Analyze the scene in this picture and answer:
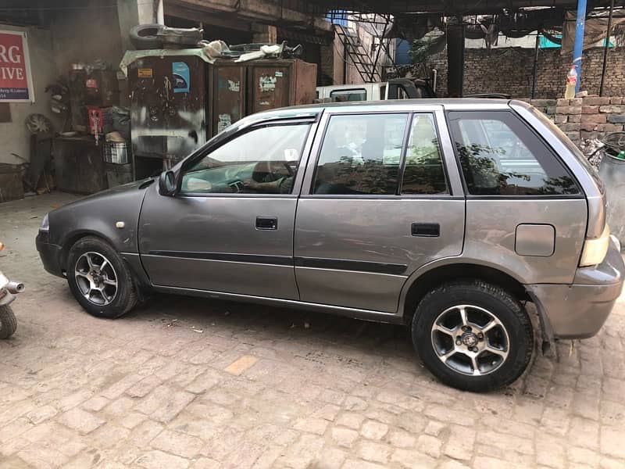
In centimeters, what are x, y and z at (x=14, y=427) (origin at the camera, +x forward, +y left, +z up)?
(278, 163, -106)

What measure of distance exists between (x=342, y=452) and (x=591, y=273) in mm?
1652

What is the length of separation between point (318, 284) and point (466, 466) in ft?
4.61

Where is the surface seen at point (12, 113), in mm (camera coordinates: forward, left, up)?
(9188, 5445, 2188)

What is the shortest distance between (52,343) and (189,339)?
39.5 inches

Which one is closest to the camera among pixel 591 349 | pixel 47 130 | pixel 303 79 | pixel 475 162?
pixel 475 162

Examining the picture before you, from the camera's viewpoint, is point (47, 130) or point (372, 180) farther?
point (47, 130)

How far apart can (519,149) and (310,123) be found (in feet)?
4.46

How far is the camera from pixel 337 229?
3.25m

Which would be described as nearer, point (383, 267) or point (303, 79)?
point (383, 267)

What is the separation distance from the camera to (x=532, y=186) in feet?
9.45

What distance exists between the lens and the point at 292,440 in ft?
8.81

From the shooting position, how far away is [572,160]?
2842 millimetres

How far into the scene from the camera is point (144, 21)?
8383 mm

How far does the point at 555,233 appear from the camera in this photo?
2.78 metres

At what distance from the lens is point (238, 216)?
354 cm

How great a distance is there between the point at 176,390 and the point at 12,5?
29.5 ft

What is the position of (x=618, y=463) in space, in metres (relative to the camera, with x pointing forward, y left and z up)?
(2.52, -1.52, -1.14)

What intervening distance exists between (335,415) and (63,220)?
111 inches

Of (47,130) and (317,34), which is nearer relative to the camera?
(47,130)

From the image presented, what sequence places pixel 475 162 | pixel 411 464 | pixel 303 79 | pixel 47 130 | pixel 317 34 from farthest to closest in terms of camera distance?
1. pixel 317 34
2. pixel 47 130
3. pixel 303 79
4. pixel 475 162
5. pixel 411 464

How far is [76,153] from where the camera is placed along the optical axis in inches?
364

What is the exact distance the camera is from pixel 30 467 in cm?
249
